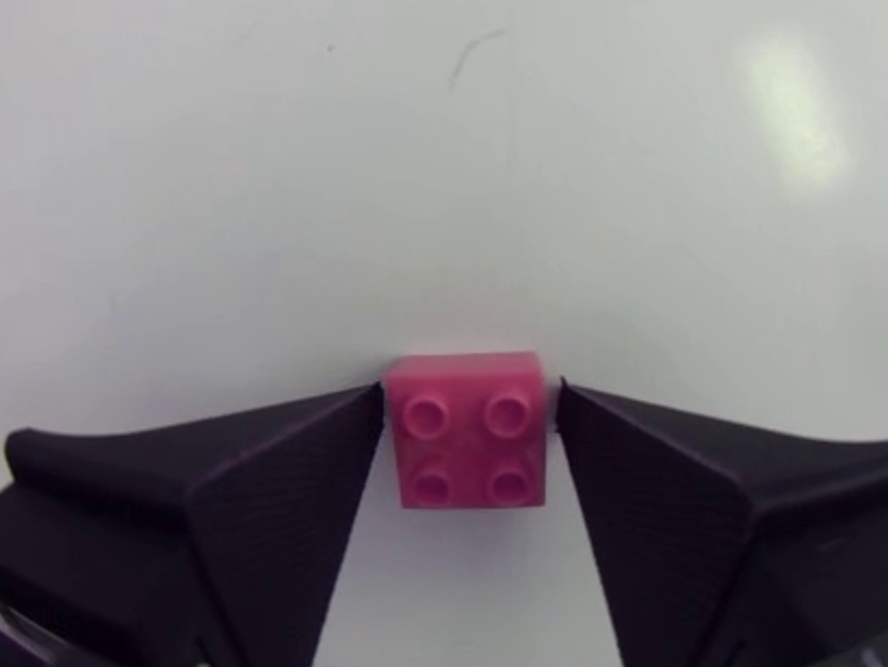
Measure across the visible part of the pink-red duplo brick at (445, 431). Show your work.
Real span ≈ 3.0 cm
Endpoints: (392, 434), (546, 428)
Apparent span = √((546 - 392)² + (434 - 428)²) = 154 px
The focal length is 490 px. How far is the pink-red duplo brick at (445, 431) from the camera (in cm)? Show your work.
Depth = focal length · real span / apparent span = 490 · 3.0 / 154 = 9.5 cm
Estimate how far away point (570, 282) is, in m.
0.114
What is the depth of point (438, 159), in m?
0.114
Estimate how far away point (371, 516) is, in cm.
11.9
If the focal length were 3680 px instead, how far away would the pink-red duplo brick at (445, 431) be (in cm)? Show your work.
Depth = focal length · real span / apparent span = 3680 · 3.0 / 154 = 71.7 cm
